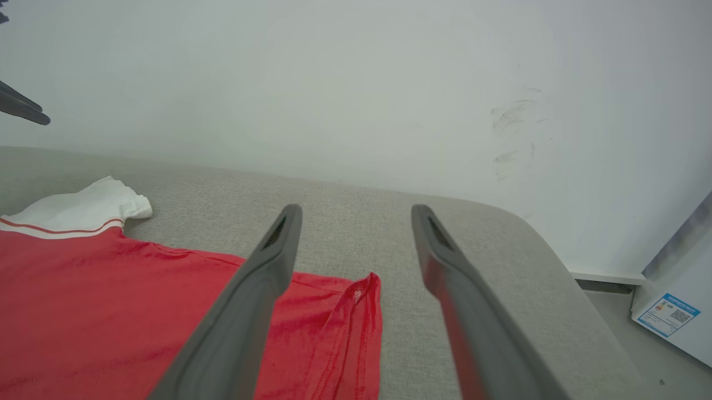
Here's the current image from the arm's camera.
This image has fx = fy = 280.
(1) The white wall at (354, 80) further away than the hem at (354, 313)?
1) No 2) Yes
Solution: 2
